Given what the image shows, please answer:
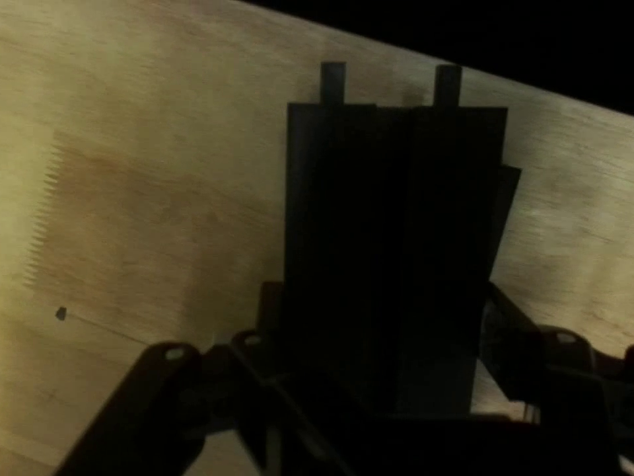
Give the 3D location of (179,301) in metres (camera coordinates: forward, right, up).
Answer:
(0.207, -0.060, -0.028)

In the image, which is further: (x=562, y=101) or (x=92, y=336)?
(x=92, y=336)

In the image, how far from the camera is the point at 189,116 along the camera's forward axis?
19.6cm

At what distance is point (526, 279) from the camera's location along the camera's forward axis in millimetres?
196

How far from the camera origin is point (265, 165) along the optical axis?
0.20m

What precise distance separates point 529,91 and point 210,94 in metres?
0.12

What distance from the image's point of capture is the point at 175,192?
201mm

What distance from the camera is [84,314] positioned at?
8.31 inches

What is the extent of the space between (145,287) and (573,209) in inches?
6.93

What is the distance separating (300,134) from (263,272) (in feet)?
0.26

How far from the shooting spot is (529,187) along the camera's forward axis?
191mm

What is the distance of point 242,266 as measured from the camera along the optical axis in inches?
8.00

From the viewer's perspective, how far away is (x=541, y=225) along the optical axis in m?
0.19

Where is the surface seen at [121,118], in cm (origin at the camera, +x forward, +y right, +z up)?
(19.8, -8.2, 5.0)

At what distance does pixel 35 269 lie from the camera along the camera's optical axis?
21.0cm

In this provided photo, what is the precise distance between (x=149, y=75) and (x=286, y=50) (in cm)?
5.7

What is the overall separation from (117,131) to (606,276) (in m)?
0.20

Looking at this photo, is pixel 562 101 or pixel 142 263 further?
pixel 142 263

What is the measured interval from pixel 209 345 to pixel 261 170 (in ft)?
0.26

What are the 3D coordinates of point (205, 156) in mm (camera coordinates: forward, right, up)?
(198, -47, 34)
